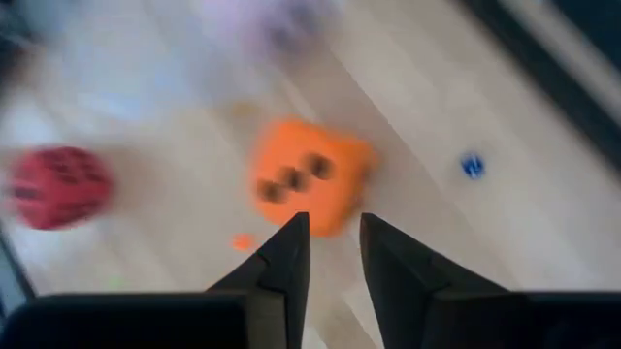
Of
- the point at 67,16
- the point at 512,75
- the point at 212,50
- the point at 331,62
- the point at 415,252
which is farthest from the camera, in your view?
the point at 67,16

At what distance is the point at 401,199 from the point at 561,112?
136mm

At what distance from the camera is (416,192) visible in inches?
10.93

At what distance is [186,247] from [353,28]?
1.017ft

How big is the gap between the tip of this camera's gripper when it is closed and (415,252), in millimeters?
37

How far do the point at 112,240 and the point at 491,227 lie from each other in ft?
1.518

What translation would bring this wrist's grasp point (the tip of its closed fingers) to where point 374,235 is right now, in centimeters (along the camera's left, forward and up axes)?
(-0.8, -2.1, 0.1)

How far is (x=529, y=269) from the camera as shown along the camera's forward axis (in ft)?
0.817

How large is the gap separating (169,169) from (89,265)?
0.722 ft

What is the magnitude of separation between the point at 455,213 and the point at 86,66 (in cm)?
48.8

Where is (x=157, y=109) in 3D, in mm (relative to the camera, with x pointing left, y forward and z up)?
(185, 382, 78)

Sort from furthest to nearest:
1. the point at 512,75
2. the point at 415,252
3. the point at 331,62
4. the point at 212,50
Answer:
1. the point at 212,50
2. the point at 331,62
3. the point at 512,75
4. the point at 415,252

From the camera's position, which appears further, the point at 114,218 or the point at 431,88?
the point at 114,218

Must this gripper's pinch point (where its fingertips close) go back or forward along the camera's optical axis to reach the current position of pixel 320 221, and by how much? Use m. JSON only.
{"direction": "forward", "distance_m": 0.119}

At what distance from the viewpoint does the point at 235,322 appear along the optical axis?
0.034m

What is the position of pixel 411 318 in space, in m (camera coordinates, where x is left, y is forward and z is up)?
(-0.022, 0.067, -0.031)

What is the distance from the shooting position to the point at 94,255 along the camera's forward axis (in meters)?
0.451

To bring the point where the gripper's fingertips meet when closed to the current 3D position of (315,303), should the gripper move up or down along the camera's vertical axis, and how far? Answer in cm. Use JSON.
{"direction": "down", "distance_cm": 11.7}

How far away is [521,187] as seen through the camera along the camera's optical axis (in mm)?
246

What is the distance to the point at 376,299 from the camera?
89 millimetres

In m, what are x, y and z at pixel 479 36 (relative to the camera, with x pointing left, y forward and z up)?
(-0.136, 0.248, 0.109)

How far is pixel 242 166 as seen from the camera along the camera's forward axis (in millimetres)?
344

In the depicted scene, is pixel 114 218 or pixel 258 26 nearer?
pixel 258 26

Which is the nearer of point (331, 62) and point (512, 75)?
point (512, 75)

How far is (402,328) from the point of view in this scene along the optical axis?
0.237 ft

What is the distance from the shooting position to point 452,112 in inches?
10.28

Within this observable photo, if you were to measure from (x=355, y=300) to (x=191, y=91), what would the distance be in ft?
0.945
